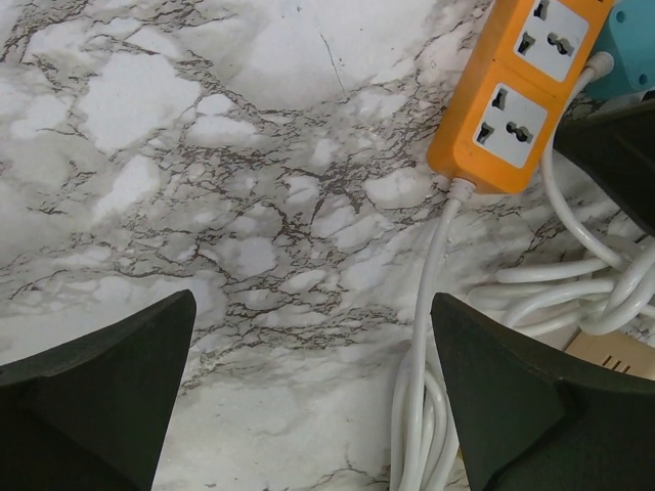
### If this image is rotated 90 degrees clockwise, would the beige plug end up below or above the gripper?
below

### If I rotate the picture 270 degrees clockwise, is the gripper below or above the orange power strip?
below

### To crop the orange power strip out of the photo while keeping the beige plug, which edge should you trim from: bottom or top?
top

### If a left-to-right scan line sweeps across the photo, does it pass the gripper after or before the beige plug?
before

### Suppose you trimmed away the right half of the picture. Would most of the orange power strip remain?
no

